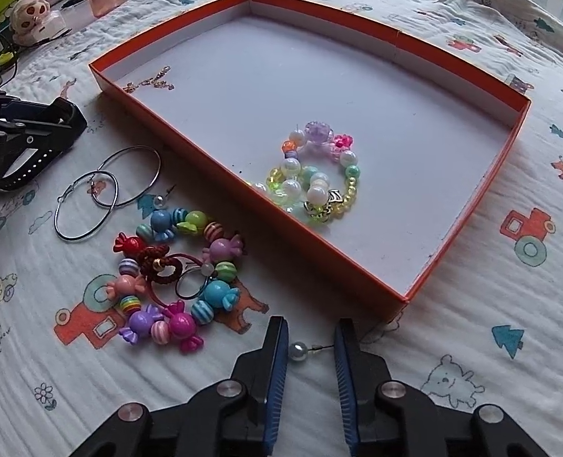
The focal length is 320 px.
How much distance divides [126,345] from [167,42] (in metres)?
0.28

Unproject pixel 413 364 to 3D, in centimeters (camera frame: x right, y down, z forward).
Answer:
(5.4, 5.6, 11.7)

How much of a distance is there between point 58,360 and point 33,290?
0.160 ft

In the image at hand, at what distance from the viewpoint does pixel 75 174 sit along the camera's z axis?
19.1 centimetres

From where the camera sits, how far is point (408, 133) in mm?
187

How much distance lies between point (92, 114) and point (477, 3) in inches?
19.56

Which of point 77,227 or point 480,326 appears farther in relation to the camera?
point 77,227

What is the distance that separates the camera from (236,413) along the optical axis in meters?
0.07

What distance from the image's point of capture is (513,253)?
0.14 metres

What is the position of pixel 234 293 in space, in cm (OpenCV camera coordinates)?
(-2.0, 2.7, 13.1)

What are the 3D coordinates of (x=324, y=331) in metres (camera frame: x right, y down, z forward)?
(0.017, 0.043, 0.128)

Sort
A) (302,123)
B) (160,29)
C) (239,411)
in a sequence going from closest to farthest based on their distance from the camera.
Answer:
(239,411), (302,123), (160,29)

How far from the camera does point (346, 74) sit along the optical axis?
0.23 meters

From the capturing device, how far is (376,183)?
16.7cm

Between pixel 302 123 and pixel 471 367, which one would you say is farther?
pixel 302 123

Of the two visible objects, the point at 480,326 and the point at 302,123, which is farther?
the point at 302,123

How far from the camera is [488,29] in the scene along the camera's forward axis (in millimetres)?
284

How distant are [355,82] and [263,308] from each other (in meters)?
0.18

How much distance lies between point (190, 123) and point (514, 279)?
217 mm

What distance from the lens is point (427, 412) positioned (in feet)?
0.20

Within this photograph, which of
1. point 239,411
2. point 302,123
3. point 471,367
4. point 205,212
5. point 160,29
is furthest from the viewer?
point 160,29

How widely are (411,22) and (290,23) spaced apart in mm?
135

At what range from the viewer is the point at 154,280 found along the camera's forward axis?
140 mm
